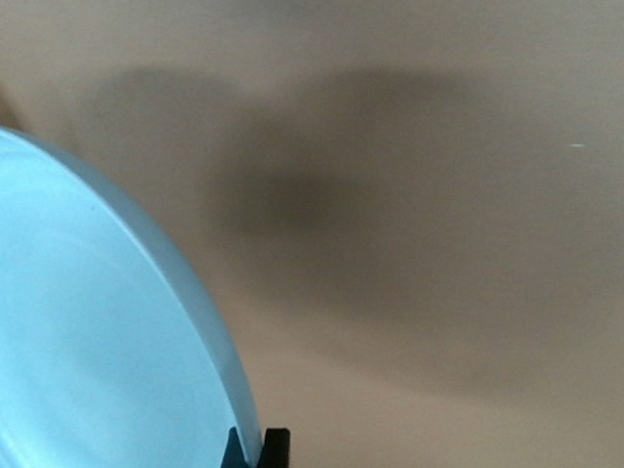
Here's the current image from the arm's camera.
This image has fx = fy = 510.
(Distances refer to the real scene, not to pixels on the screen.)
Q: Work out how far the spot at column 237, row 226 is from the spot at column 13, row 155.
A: about 169 mm
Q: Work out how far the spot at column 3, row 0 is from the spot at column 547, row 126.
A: about 301 mm
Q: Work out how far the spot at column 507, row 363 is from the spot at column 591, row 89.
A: about 161 mm
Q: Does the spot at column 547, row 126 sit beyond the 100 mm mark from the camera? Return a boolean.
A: true
